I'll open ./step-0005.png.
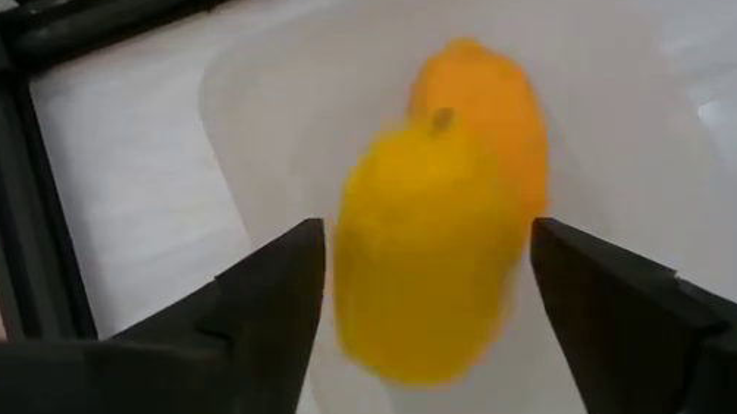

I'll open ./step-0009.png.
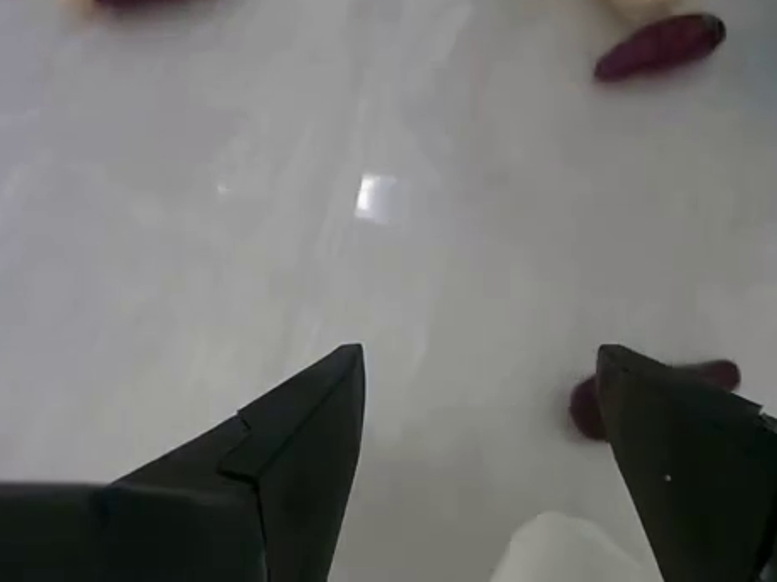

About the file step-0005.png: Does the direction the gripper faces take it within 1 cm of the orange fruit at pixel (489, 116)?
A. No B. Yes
A.
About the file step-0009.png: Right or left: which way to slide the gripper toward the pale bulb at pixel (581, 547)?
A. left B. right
B.
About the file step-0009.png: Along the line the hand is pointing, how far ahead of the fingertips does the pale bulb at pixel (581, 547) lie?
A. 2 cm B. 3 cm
B.
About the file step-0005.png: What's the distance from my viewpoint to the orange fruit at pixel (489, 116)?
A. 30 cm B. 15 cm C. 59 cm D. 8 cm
B.
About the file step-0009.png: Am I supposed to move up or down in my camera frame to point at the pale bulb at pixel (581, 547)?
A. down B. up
A.
